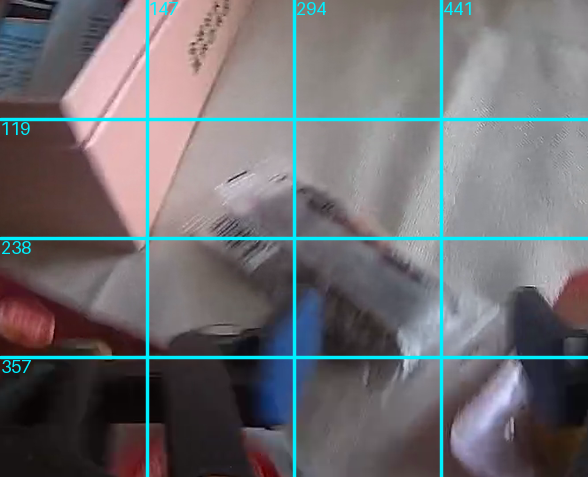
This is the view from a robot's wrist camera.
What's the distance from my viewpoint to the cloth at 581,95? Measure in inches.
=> Roughly 9.5 inches
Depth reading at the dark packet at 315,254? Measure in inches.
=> Roughly 8.2 inches
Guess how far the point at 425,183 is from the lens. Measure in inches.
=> Roughly 8.9 inches
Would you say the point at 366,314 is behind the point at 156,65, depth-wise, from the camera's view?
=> No
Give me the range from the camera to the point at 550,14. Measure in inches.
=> Roughly 10.9 inches
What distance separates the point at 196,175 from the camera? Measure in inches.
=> Roughly 9.7 inches
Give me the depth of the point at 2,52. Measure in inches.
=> Roughly 9.5 inches
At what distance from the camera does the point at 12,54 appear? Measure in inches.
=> Roughly 9.5 inches
